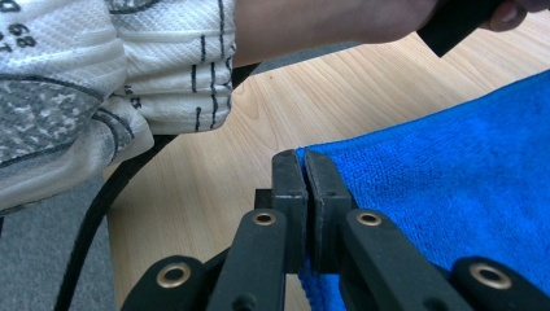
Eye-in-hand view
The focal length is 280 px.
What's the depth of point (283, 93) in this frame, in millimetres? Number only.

266

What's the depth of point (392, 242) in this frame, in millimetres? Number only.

60

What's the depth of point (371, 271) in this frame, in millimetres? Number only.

55

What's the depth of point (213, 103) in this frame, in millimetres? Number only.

124

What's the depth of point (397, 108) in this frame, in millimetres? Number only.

251

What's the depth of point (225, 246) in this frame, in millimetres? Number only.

176

